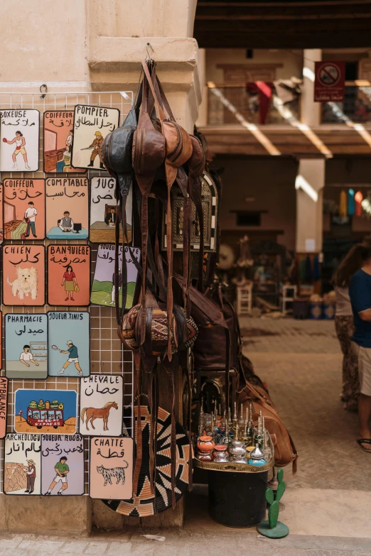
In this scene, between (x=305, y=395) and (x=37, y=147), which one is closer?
(x=37, y=147)

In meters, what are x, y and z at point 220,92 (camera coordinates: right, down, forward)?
(1.02, -5.37, 15.38)

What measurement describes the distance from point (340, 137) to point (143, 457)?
1342cm

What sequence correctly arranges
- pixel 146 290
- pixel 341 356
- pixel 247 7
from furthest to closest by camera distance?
pixel 341 356 > pixel 247 7 > pixel 146 290

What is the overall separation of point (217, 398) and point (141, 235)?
1543mm

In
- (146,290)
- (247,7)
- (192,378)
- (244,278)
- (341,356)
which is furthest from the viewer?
(244,278)

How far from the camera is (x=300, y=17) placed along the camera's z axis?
20.0 feet

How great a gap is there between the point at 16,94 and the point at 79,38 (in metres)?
0.49

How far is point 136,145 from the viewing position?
2.58 meters

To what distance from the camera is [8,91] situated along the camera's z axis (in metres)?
3.11

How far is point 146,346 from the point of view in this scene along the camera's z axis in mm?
2748

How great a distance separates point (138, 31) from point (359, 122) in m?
13.5

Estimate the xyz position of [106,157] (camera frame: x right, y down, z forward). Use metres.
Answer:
(-0.40, -0.61, 2.68)

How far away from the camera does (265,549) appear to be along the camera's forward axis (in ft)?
10.0

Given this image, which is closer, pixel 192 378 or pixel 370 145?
pixel 192 378

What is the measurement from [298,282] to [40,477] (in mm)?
12174

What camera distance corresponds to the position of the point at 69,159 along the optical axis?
3117mm

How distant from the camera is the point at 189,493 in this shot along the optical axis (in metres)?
3.78

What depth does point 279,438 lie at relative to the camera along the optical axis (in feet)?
12.5

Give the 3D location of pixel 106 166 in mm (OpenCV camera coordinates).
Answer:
(-410, -577, 2748)

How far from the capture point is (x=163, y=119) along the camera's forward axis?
9.21 feet

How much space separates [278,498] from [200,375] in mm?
921

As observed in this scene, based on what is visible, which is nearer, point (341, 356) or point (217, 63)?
point (341, 356)
